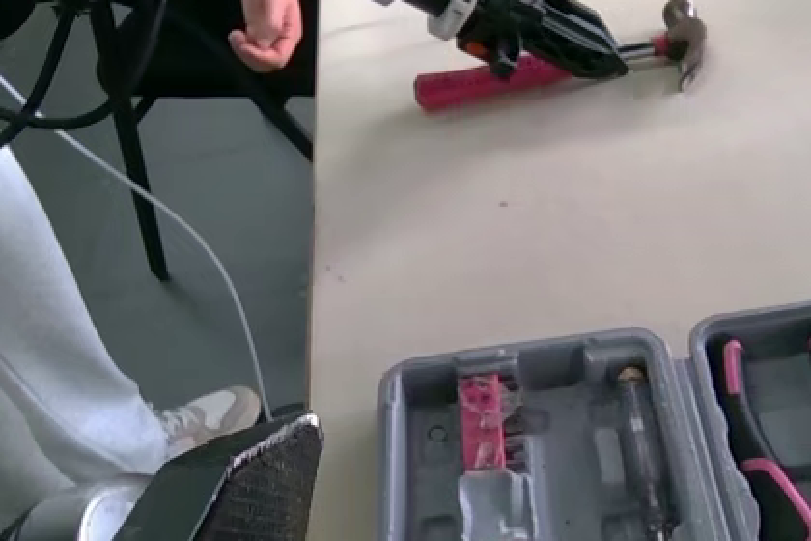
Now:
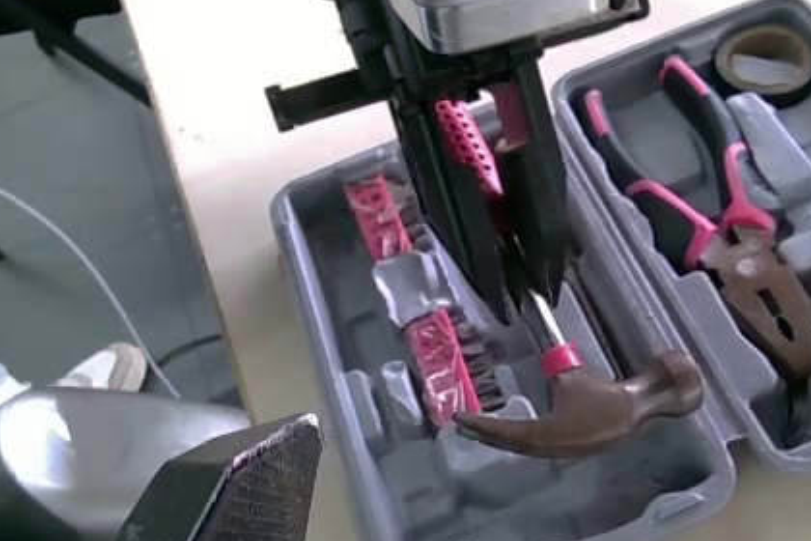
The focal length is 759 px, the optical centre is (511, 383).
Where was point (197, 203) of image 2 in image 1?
[320, 341]
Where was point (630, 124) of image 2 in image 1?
[766, 383]
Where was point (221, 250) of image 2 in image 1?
[327, 400]
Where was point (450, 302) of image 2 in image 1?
[528, 537]
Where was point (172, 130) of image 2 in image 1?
[319, 265]
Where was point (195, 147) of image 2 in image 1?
[336, 286]
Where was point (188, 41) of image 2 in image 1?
[360, 180]
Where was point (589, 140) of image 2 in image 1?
[718, 396]
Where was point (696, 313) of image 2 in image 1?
out of view
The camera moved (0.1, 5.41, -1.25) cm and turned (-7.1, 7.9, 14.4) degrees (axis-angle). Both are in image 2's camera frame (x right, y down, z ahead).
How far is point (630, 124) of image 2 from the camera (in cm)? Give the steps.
Same point in image 1: (766, 383)
Lens distortion: small
Without the rotation = (766, 383) rotated by (7.1, -7.9, -14.4) degrees = (638, 242)
Parallax in y = 242 - 124 = 118 px
Pixels from centre = 242 - 383 = -141 px
Depth = (focal length * move down - pixels from centre * move ahead) / parallax = (759 * 5.41 - (-141) * (-1.25)) / 118 = (4106.19 - 176.25) / 118 = 3929.94 / 118 = 33.3 cm
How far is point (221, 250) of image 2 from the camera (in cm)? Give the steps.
Same point in image 1: (327, 400)
Lens distortion: small
Without the rotation = (327, 400) rotated by (7.1, -7.9, -14.4) degrees = (211, 366)
Parallax in y = 366 - 250 = 116 px
Pixels from centre = 366 - 383 = -17 px
Depth = (focal length * move down - pixels from centre * move ahead) / parallax = (759 * 5.41 - (-17) * (-1.25)) / 116 = (4106.19 - 21.25) / 116 = 4084.94 / 116 = 35.2 cm
